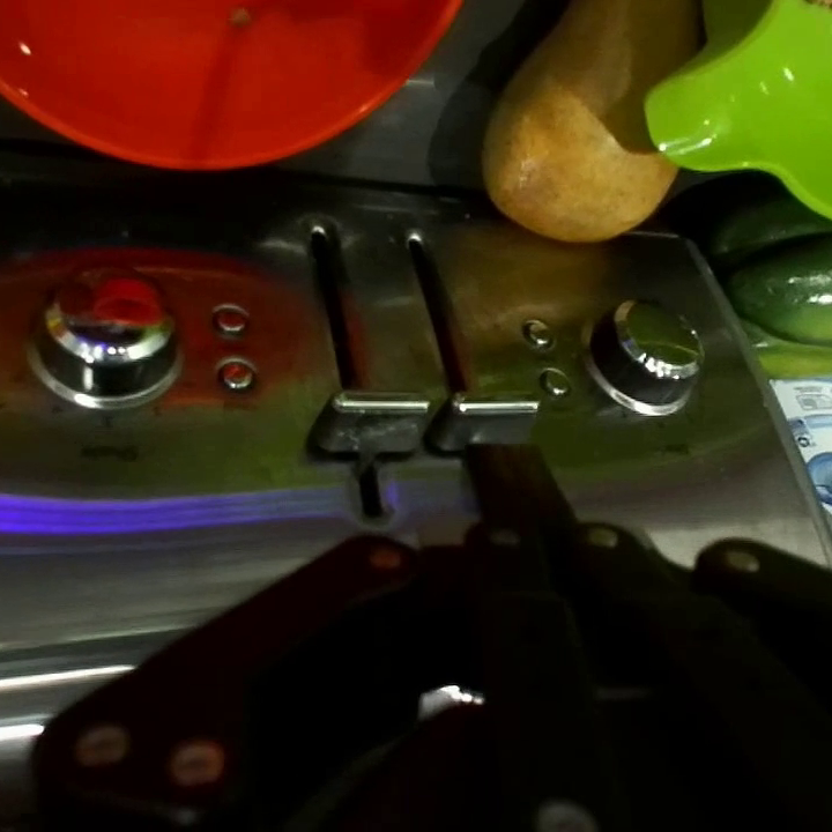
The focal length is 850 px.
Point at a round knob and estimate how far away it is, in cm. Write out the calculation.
Position in the image: (644, 359)
Edges: (591, 330), (693, 381)
Apparent span = √((693 − 591)² + (381 − 330)²) = 114 px
Actual span ≈ 3.4 cm
Distance = focal length × actual span ÷ apparent span = 850 × 3.4 ÷ 114 = 25.4 cm
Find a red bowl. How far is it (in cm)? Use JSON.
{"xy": [192, 84], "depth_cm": 24.3}
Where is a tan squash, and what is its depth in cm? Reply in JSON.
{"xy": [577, 171], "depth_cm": 25.6}
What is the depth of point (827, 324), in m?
0.32
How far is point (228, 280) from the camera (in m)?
0.25
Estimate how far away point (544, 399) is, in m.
0.25
